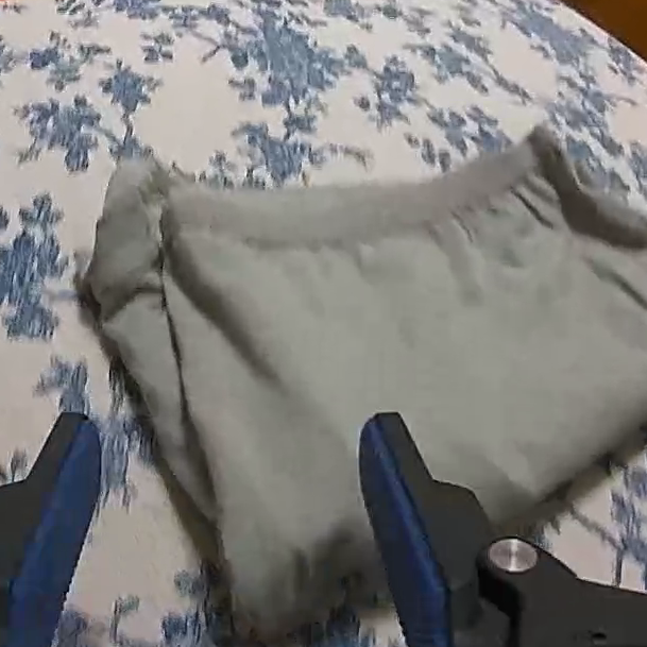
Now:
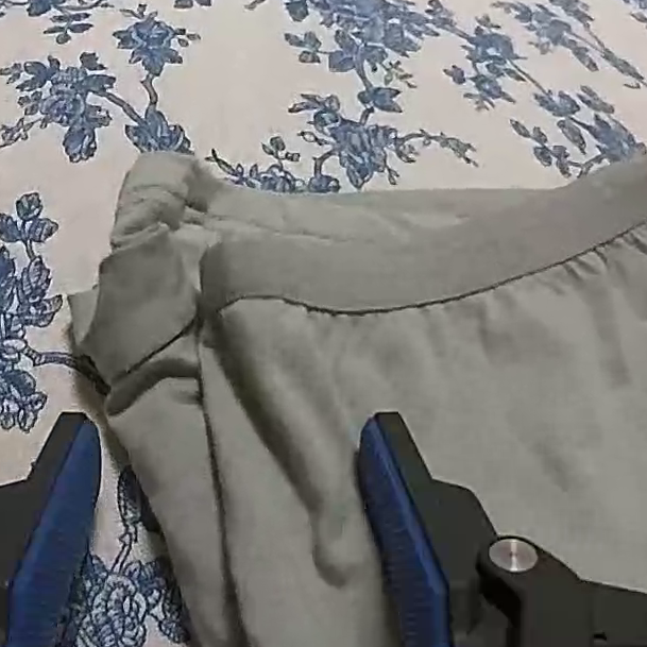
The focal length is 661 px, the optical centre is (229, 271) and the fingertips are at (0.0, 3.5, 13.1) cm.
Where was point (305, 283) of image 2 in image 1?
[233, 224]
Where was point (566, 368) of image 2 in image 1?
[429, 292]
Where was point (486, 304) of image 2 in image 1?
[362, 248]
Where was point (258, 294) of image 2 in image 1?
[200, 229]
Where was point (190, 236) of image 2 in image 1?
[155, 209]
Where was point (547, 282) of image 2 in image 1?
[412, 234]
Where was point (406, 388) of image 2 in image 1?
[307, 296]
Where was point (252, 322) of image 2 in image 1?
[196, 247]
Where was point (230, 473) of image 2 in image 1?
[185, 349]
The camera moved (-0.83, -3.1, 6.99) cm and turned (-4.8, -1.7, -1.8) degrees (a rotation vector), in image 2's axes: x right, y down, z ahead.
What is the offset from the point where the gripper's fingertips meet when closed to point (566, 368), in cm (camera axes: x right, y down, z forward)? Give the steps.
Match in image 1: (429, 292)
Lens distortion: large, but it mostly cancels out here
With the camera's turn undone = (429, 292) rotated by (4.8, 1.7, 1.8) degrees = (451, 243)
Shift in y = 243 - 368 = -125 px
Pixels from centre = 243 - 271 = -28 px
Depth = (focal length × move down - pixels from centre × move ahead) / shift = (661 × (-3.1) - (-28) × 6.99) / (-125) = (-2049.1 - (-195.72)) / (-125) = -1853.38 / (-125) = 14.8 cm
Right of the camera ≈ 8.4 cm
Down from the camera ≈ 2.4 cm
From the fingertips = (right, down, depth) - fingertips = (8.4, 2.4, 14.8) - (0.0, 3.5, 13.1) = (8.4, -1.1, 1.7) cm
Would the fingertips close on that exact spot? no
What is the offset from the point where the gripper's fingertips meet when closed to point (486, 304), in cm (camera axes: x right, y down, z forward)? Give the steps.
Match in image 1: (362, 248)
Lens distortion: large, but it mostly cancels out here
With the camera's turn undone = (362, 248) rotated by (4.8, 1.7, 1.8) degrees = (385, 197)
Shift in y = 197 - 304 = -107 px
Pixels from centre = 197 - 271 = -74 px
Depth = (focal length × move down - pixels from centre × move ahead) / shift = (661 × (-3.1) - (-74) × 6.99) / (-107) = (-2049.1 - (-517.26)) / (-107) = -1531.84 / (-107) = 14.3 cm
Right of the camera ≈ 5.9 cm
Down from the camera ≈ 0.8 cm
From the fingertips = (right, down, depth) - fingertips = (5.9, 0.8, 14.3) - (0.0, 3.5, 13.1) = (5.9, -2.7, 1.2) cm
Would the fingertips close on that exact spot? no
